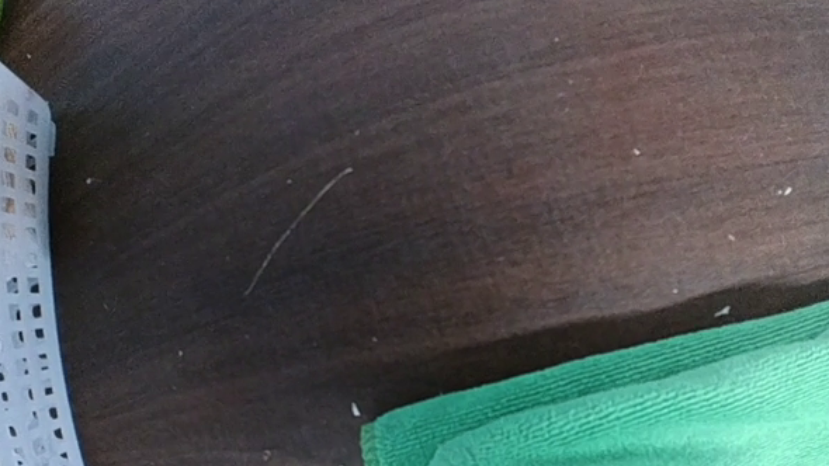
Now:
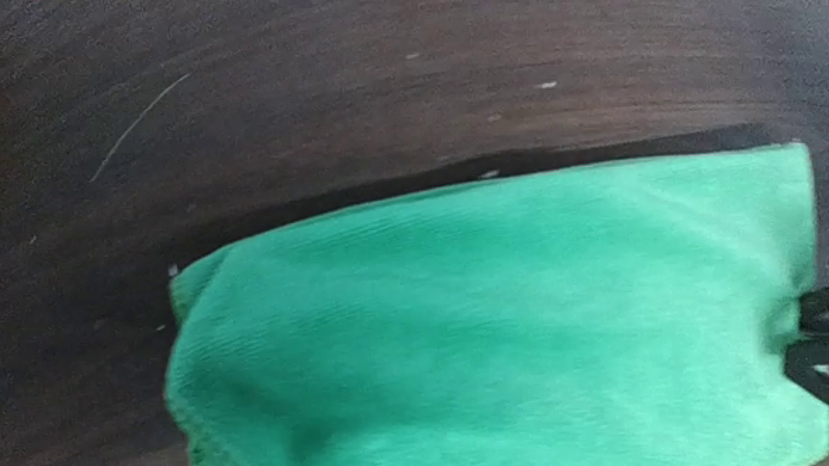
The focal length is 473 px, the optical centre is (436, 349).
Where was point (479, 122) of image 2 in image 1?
[714, 244]
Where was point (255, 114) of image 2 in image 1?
[445, 226]
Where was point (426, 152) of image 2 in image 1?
[655, 284]
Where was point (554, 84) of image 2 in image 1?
[793, 190]
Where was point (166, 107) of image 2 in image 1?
[329, 209]
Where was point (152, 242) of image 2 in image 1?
[327, 375]
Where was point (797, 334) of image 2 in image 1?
out of view
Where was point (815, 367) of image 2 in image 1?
out of view
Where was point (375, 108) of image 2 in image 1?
[596, 225]
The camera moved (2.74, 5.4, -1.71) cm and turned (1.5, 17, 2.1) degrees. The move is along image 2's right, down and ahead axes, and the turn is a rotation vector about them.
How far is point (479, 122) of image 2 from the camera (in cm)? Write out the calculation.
In image 1: (714, 244)
Lens distortion: too large to triangulate
Depth by eye ≈ 16.3 cm
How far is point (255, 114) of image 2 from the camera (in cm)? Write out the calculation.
In image 1: (445, 226)
Lens distortion: too large to triangulate
Depth by eye ≈ 15.1 cm
